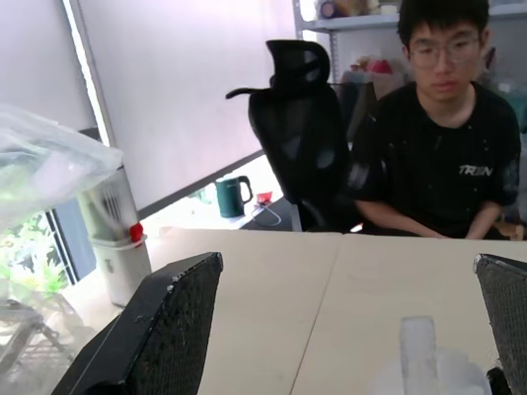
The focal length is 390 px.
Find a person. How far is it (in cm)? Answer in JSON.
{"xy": [444, 147], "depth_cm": 92.0}
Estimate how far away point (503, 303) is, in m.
0.090
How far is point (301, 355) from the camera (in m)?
0.431
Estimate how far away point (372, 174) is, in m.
0.973
